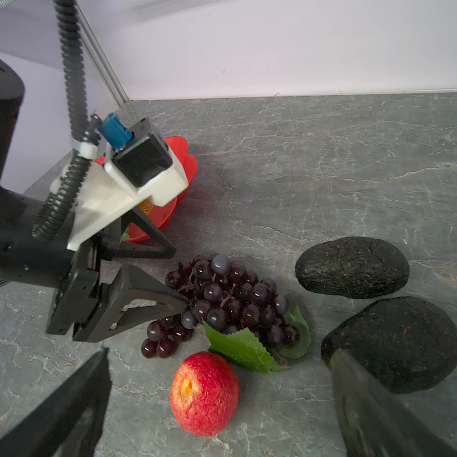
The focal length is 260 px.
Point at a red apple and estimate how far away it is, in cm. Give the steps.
Location: (204, 396)
Endpoints: (172, 384), (237, 404)
Apparent size = sqrt((237 - 172)^2 + (404 - 384)^2) = 68 px
Actual size: about 5.3 cm
Depth = focal length * actual size / apparent size = 260 * 5.3 / 68 = 20.3 cm
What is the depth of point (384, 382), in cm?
17.2
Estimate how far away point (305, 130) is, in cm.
43.2
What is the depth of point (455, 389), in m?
0.189
